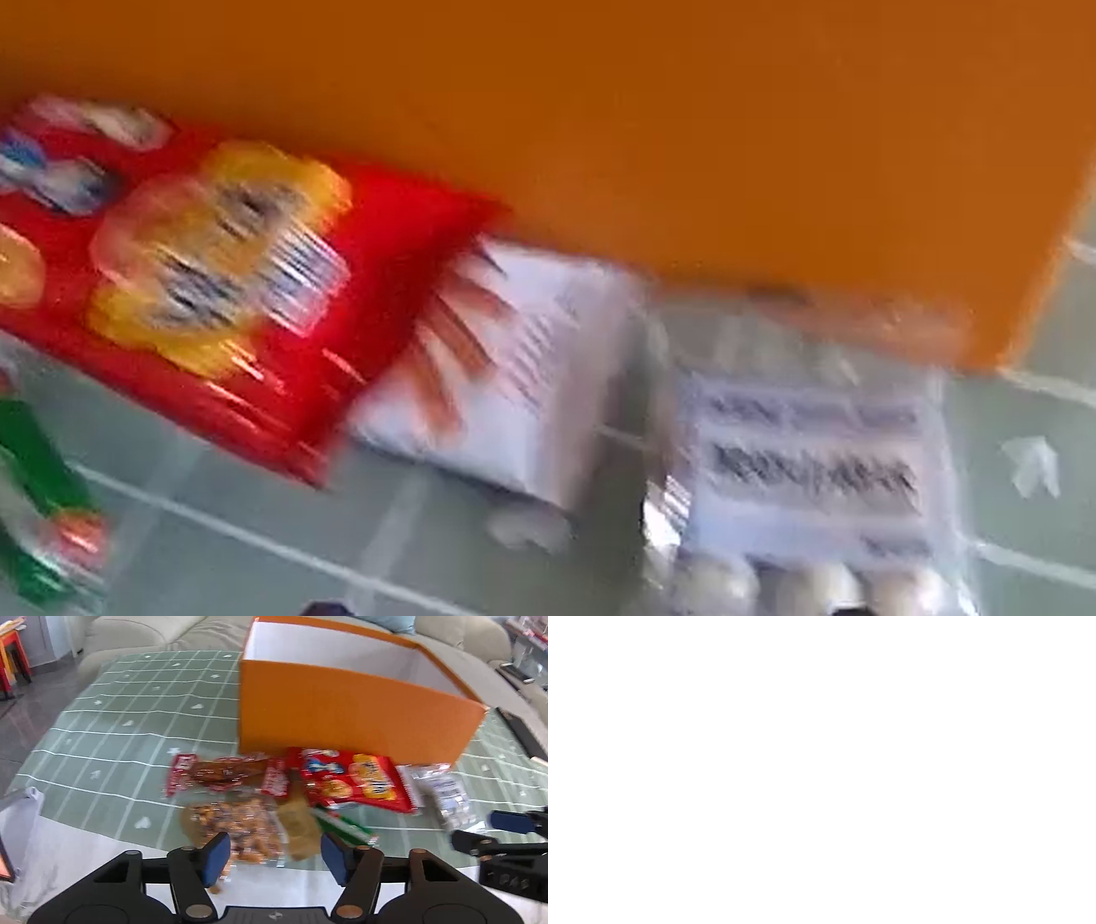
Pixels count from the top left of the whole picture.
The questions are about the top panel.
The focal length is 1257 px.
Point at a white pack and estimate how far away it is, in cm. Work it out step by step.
Location: (511, 379)
Opposite edges: (426, 331), (608, 407)
Size in the image = √((608 − 426)² + (407 − 331)²) = 197 px
Physical size ≈ 4.1 cm
Depth = focal length × physical size ÷ size in the image = 1257 × 4.1 ÷ 197 = 26.2 cm
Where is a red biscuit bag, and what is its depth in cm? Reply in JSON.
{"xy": [195, 260], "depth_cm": 22.8}
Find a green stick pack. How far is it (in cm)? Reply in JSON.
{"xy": [8, 478], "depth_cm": 21.2}
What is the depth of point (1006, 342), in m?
0.269
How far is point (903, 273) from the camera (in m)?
0.261
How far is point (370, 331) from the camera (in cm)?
23.3
